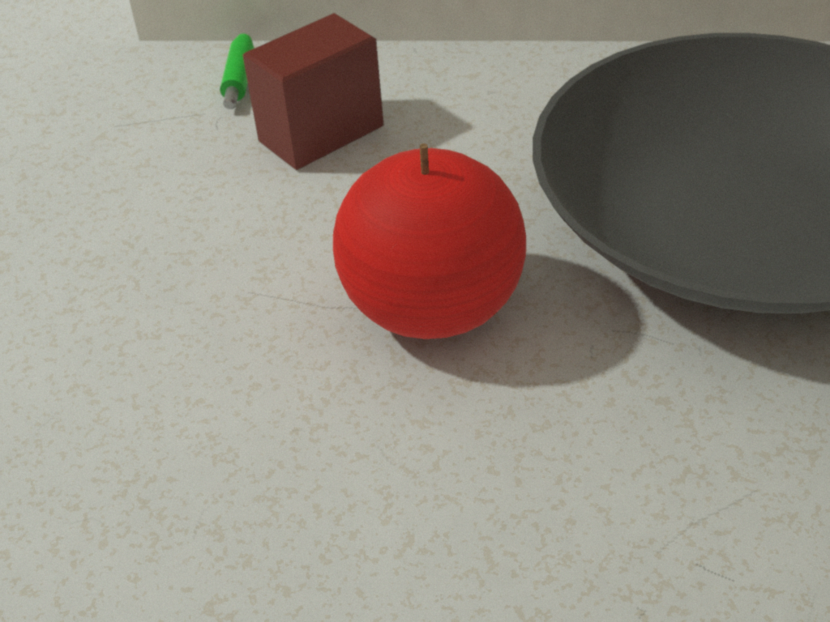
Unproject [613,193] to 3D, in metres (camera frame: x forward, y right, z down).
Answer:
(0.427, 0.074, -0.044)

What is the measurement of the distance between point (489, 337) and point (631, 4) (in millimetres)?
197

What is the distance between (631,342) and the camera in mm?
380

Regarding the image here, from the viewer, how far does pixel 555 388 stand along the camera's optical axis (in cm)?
36.8

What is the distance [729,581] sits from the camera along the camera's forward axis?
0.31 meters

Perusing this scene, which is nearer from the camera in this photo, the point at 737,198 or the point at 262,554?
the point at 262,554

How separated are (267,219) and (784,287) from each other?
7.48 inches

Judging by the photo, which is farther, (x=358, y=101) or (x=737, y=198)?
(x=358, y=101)

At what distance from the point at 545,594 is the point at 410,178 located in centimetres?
13.1

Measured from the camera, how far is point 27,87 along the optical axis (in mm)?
514

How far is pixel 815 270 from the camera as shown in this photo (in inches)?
15.55

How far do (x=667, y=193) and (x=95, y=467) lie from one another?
0.23m

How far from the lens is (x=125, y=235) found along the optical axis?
0.43 m

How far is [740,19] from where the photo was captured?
0.50 m

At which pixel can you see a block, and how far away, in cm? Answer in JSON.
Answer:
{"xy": [314, 90], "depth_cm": 44.1}

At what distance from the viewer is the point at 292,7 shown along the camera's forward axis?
519 millimetres

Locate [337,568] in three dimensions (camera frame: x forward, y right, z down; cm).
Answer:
(32.3, -2.2, 7.3)

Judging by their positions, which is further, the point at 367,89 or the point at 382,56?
the point at 382,56
